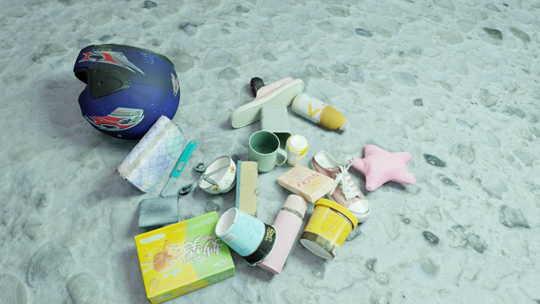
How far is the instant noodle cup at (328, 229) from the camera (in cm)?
97.9
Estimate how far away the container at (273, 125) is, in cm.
116.4
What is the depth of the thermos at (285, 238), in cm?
98.6
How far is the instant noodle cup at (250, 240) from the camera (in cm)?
92.6
